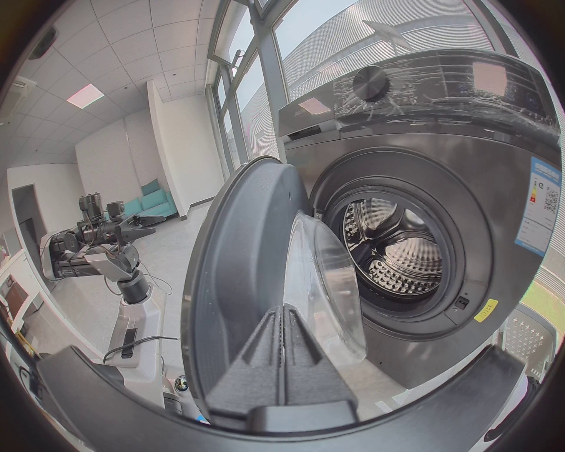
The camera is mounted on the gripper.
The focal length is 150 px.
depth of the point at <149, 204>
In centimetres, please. 318.2 cm from the camera.
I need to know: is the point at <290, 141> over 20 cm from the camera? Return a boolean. True
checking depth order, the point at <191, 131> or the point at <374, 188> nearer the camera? The point at <374, 188> is closer to the camera.
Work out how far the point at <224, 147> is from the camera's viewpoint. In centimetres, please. It's roughly 340.3 cm from the lens.
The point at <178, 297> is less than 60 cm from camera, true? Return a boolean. False
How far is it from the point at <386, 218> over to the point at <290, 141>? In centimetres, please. Around 43.6 cm, point to point.
